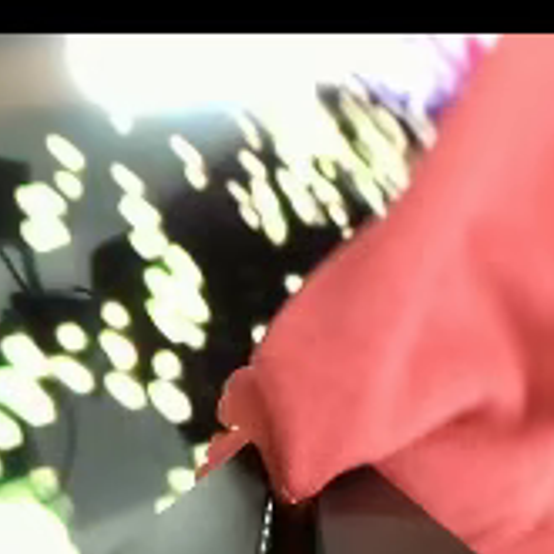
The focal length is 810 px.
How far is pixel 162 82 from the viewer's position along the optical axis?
0.281 metres

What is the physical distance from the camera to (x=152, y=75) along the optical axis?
0.918ft

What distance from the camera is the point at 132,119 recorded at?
27.9cm

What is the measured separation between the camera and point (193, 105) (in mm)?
285

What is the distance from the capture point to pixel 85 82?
273mm

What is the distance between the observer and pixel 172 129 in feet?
0.931

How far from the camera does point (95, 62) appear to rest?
27.3 cm

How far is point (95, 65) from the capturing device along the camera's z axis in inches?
10.77
